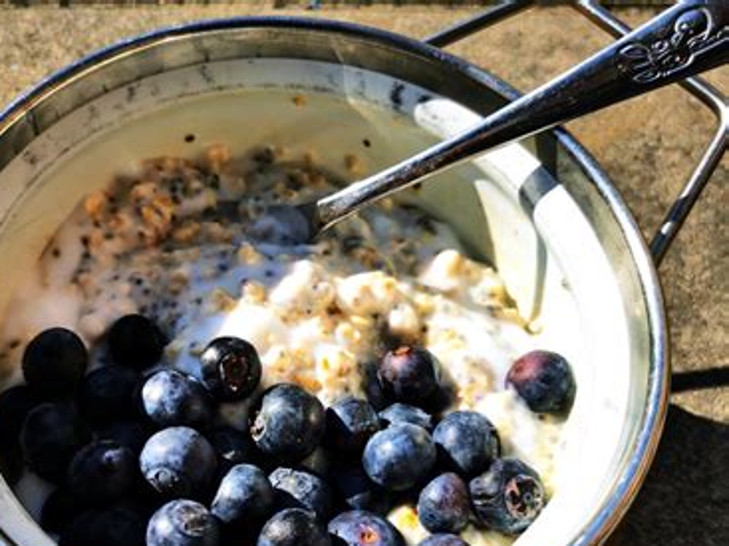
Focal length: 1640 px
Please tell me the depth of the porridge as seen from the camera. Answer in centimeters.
It's roughly 30 centimetres from the lens.
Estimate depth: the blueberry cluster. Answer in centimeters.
Close to 29 centimetres.
